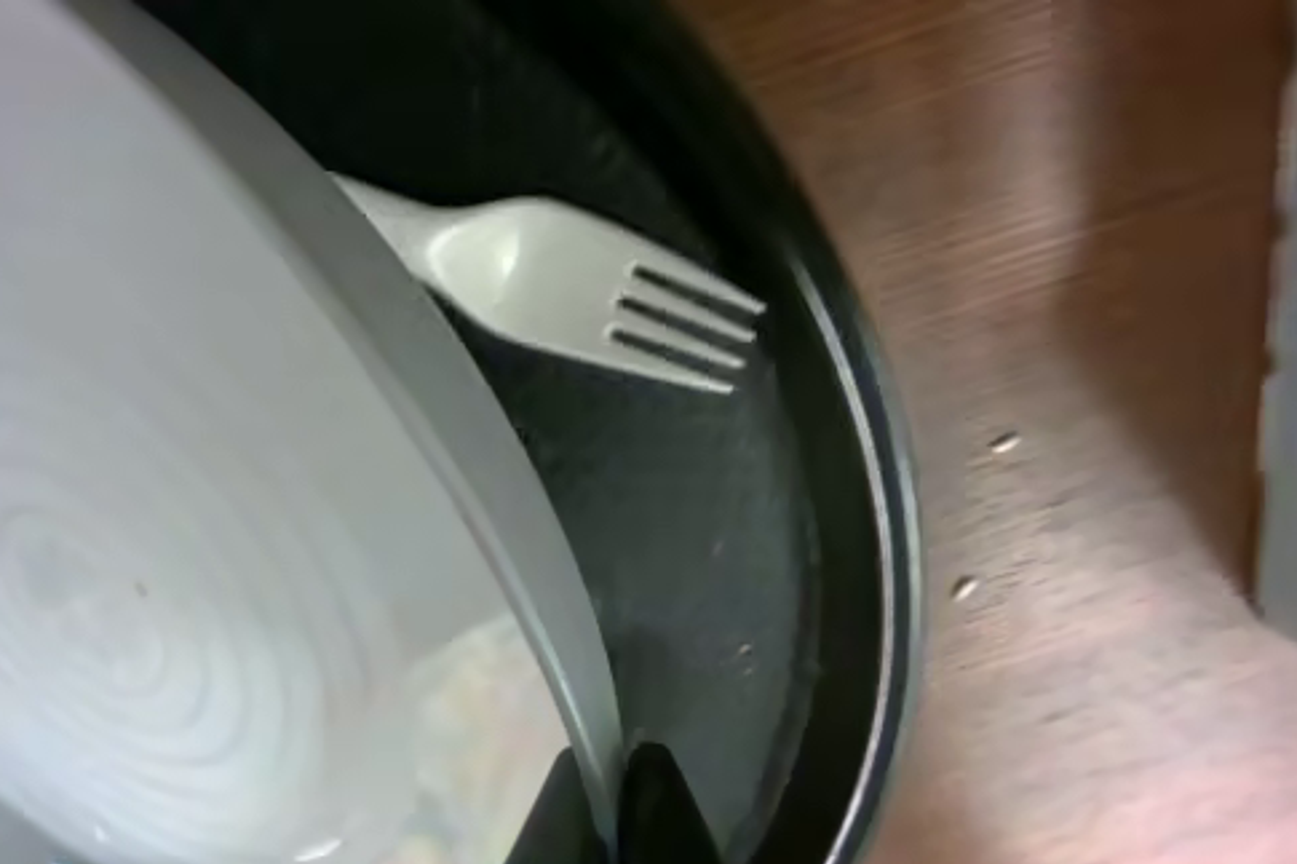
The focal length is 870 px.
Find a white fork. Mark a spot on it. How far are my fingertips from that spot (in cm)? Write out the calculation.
Where the fingertips would meet: pixel (617, 791), depth ≈ 9.5 cm
White fork: pixel (573, 279), depth ≈ 15.7 cm
Ahead = object depth − fingertip depth = 15.7 − 9.5 = 6.2 cm
Right of the fingertips ≈ -0.8 cm
Down from the fingertips ≈ -7.1 cm
Straight-line distance = √(ahead² + right² + down²) = √(6.2² + (-0.8)² + (-7.1)²) = 9.5 cm
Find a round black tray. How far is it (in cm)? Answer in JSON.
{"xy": [862, 509], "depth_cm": 18.1}
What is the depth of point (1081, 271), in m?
0.174
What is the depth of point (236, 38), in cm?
14.3
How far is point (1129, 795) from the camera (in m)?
0.236
